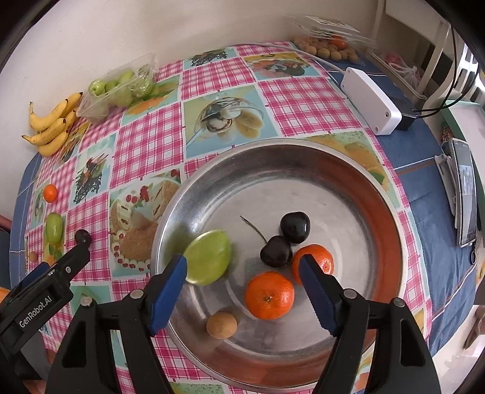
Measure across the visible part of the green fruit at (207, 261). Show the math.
Actual size: about 4.2 cm
Opposite edges: (205, 232), (210, 283)
Size in the image = sqrt((210 - 205)^2 + (283 - 232)^2) = 51 px
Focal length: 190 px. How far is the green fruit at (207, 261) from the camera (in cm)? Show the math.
Distance from the camera = focal length * actual size / size in the image = 190 * 4.2 / 51 = 15.6 cm
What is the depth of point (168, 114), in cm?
24.5
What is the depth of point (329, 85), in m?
0.234
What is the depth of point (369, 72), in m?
0.250
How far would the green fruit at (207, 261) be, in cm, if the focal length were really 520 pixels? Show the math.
Distance from the camera = focal length * actual size / size in the image = 520 * 4.2 / 51 = 42.8 cm
